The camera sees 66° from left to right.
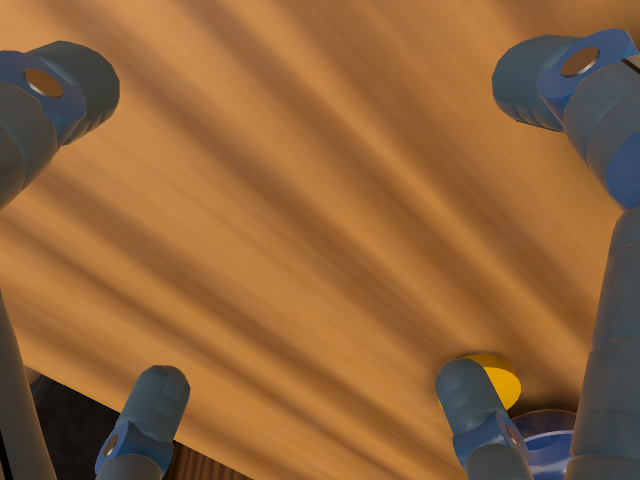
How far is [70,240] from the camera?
0.320 metres

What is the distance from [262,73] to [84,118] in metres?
0.178

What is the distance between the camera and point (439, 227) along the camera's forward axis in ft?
1.038

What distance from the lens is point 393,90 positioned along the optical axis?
10.48 inches

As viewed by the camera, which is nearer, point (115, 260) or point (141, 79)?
point (141, 79)

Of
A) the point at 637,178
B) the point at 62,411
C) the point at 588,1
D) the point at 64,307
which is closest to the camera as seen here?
the point at 637,178

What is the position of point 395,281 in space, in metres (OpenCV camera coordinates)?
(0.053, 0.029, 0.341)

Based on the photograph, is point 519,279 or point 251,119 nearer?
point 251,119

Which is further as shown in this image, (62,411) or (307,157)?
(62,411)

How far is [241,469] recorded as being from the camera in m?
0.471

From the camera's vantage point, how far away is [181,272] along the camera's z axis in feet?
1.102

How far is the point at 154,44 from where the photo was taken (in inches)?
9.93

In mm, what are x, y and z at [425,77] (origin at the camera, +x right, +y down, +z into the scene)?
(57, -87, 262)

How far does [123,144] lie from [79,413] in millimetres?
1275

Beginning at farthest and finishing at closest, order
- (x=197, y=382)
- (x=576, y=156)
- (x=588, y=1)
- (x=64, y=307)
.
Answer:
(x=197, y=382)
(x=64, y=307)
(x=576, y=156)
(x=588, y=1)

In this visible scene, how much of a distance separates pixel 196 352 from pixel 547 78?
341 mm

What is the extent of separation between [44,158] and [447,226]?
0.268 m

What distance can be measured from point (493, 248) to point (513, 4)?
0.149 meters

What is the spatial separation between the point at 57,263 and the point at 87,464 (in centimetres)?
115.4

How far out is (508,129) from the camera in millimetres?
279

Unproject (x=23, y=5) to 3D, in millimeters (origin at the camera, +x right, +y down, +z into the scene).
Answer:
(-146, -116, 241)

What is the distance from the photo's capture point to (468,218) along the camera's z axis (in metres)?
0.313

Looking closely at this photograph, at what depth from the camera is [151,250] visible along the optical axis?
0.325 m
